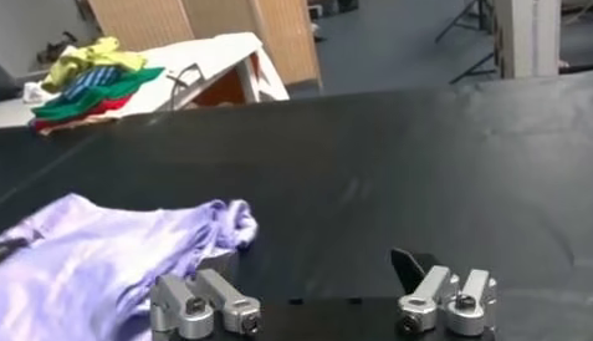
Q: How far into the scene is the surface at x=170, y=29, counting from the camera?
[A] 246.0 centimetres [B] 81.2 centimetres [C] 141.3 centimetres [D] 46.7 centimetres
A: A
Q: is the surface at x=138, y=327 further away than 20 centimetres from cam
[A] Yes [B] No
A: A
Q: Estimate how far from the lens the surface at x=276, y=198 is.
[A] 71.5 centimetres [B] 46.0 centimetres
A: B
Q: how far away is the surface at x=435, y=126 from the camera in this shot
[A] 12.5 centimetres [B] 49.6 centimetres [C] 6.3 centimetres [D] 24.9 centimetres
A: B
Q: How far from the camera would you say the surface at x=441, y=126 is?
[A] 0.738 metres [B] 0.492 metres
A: B
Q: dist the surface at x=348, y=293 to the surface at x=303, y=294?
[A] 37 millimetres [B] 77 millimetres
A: A
